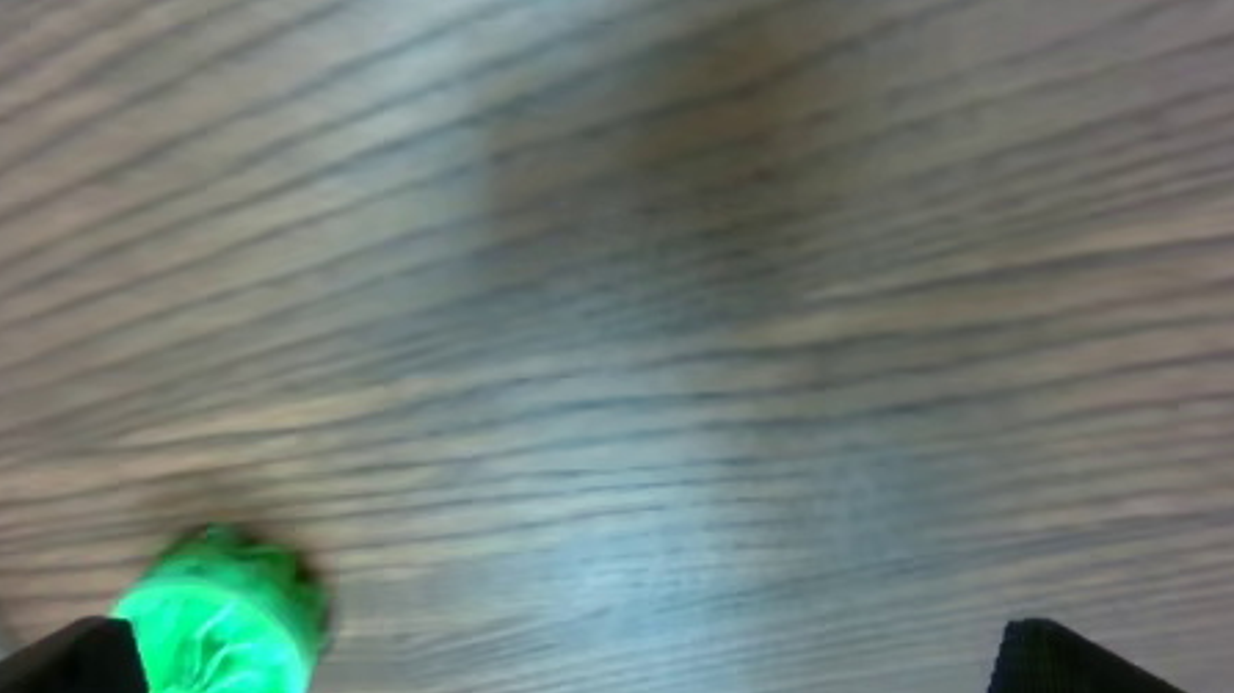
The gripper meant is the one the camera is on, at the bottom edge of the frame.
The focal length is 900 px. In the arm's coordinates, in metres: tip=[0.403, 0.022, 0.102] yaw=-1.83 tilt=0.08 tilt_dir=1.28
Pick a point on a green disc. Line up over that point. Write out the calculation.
Green disc: pixel (219, 608)
Where the gripper would land: (598, 292)
Gap right in the image ≈ -0.089 m
Gap up in the image ≈ -0.078 m
Image right, in the arm's axes = (cos(yaw), sin(yaw)) = (cos(-1.83), sin(-1.83)) = (-0.256, -0.967)
Image up, in the arm's axes = (-sin(yaw), cos(yaw)) = (0.967, -0.256)
Move = gap right * image right + gap up * image up = -0.089 * (-0.256, -0.967) + (-0.078) * (0.967, -0.256) = (-0.053, 0.106) m
New position = tip + move = (0.403, 0.022) + (-0.053, 0.106) = (0.350, 0.128) m
Length of the move = sqrt((-0.053)^2 + 0.106^2) = 0.119 m
Lined up before the move (within 0.02 m)? 0.119 >= 0.02, so no
